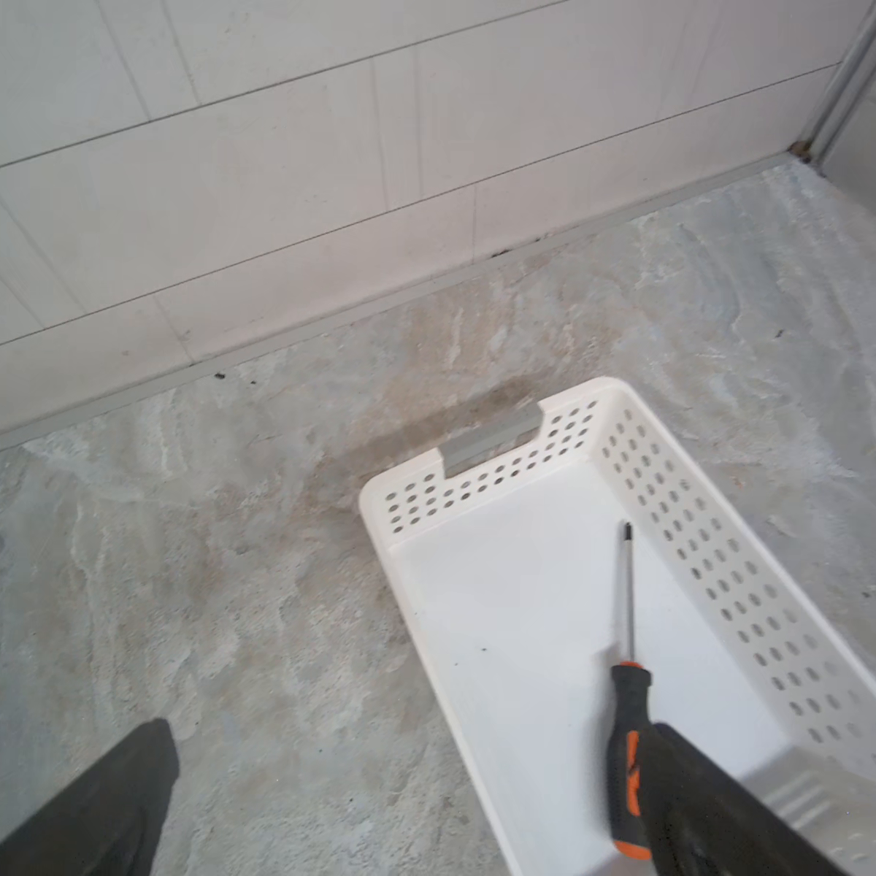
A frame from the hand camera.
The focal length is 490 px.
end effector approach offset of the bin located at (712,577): 19.5 centimetres.
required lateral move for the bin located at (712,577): Right.
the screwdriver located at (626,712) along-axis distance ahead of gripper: 14.6 centimetres.
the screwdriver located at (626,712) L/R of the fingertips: Right.
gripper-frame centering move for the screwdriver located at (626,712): Right: 13.9 centimetres / down: 18.8 centimetres.
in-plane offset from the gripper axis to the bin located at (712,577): Right: 20.5 centimetres / down: 12.9 centimetres.
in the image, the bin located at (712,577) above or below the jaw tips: Above.
